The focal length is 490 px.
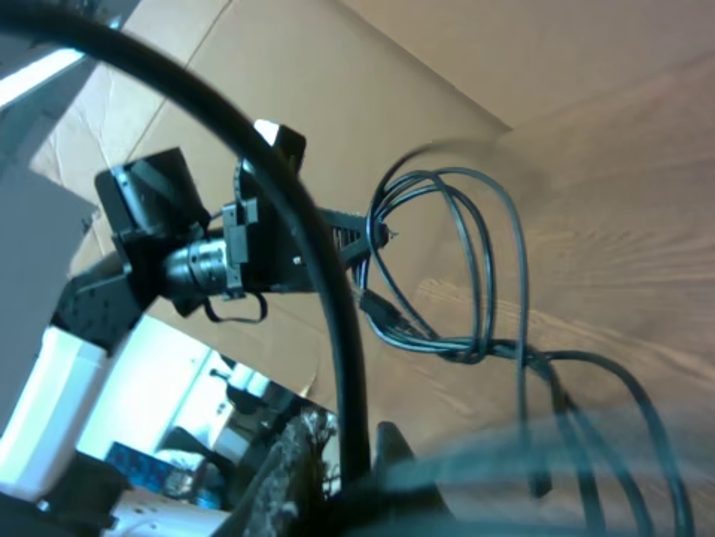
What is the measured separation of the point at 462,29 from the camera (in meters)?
0.82

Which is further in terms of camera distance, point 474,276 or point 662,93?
point 474,276

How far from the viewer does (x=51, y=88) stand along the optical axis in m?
3.22

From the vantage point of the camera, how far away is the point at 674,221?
51.2 cm

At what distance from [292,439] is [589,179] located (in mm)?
722

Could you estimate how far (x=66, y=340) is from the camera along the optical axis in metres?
0.40

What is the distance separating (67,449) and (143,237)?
22.2cm

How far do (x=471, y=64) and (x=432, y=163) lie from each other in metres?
0.25

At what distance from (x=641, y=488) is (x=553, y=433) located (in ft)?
0.39

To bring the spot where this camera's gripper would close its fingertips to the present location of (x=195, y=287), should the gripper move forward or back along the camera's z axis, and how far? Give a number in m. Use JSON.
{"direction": "forward", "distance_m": 0.293}

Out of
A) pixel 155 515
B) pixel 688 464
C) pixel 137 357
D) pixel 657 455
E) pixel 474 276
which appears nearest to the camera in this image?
pixel 688 464

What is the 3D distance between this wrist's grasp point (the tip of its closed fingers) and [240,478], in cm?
384.1

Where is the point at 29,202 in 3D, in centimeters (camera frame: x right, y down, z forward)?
(-229.5, -46.4, 335.4)

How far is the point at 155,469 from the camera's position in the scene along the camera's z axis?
2768 mm

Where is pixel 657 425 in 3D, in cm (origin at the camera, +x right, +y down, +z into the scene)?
(25.7, 13.5, 41.3)

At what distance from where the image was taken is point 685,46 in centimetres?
60.3

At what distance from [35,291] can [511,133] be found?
3560mm

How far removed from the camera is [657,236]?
1.718 feet

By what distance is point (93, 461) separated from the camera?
1.652 ft

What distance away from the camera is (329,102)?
1057 mm

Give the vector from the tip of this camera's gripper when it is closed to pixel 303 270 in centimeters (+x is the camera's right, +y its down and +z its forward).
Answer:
(-3.8, -3.3, 24.9)

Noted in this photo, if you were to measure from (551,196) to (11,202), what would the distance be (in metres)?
3.75

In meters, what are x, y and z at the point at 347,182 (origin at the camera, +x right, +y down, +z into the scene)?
(-0.021, -0.191, 1.079)

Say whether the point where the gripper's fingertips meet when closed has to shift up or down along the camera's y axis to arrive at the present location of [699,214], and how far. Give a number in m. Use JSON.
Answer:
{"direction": "up", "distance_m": 0.089}

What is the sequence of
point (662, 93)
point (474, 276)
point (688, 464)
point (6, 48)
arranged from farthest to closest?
point (6, 48)
point (474, 276)
point (662, 93)
point (688, 464)

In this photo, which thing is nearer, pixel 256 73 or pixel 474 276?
pixel 474 276

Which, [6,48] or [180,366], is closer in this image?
[6,48]
